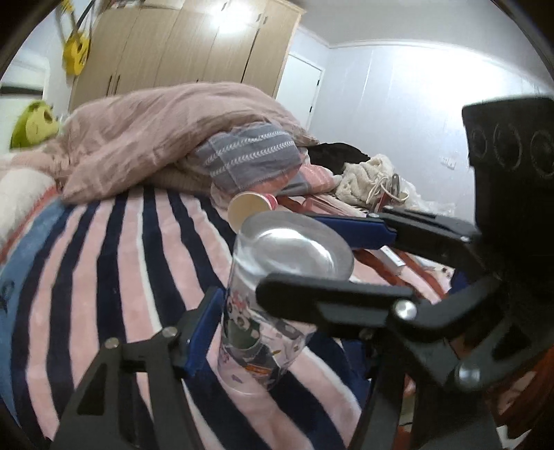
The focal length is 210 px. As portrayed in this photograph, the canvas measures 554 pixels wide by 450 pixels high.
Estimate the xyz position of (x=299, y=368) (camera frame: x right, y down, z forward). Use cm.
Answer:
(2.4, 13.3, 18.1)

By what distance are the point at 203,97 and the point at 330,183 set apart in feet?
1.824

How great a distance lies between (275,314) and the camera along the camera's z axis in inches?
2.78

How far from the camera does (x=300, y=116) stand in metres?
2.929

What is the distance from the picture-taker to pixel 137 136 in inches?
16.05

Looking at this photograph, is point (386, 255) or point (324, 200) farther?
point (324, 200)

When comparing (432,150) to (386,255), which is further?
(432,150)

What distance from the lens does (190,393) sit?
13.1 cm

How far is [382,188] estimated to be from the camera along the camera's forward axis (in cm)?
61.8

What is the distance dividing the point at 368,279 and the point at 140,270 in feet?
1.149

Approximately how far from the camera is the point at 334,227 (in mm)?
117

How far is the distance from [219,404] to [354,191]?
0.821 m

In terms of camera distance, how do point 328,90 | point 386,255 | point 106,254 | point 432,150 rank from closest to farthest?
point 106,254 < point 386,255 < point 432,150 < point 328,90

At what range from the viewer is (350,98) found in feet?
7.854

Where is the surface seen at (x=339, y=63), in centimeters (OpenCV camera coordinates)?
(97.9, -265.1, 237.8)

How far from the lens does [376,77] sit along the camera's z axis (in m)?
2.005

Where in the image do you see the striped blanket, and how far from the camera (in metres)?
(104, 277), 0.196 metres

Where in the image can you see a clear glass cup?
(266, 311)

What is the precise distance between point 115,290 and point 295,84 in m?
3.341
